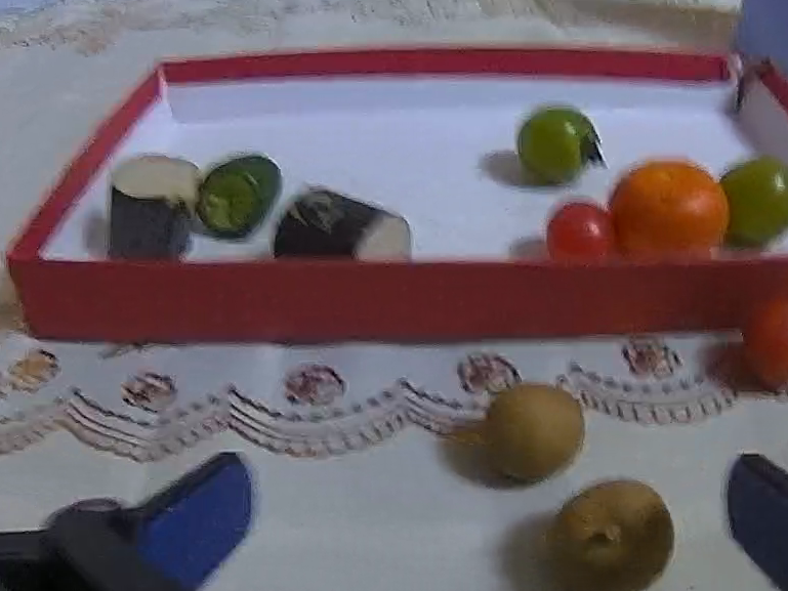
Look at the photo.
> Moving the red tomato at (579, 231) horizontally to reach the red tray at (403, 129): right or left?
left
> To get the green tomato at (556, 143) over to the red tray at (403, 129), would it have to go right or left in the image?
left
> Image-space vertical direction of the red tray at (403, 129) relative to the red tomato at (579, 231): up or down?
up
